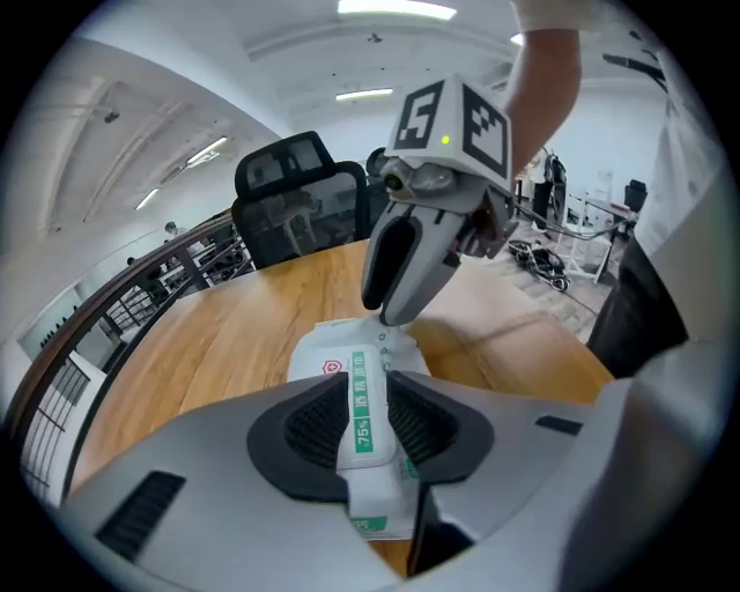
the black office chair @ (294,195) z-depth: 546 mm
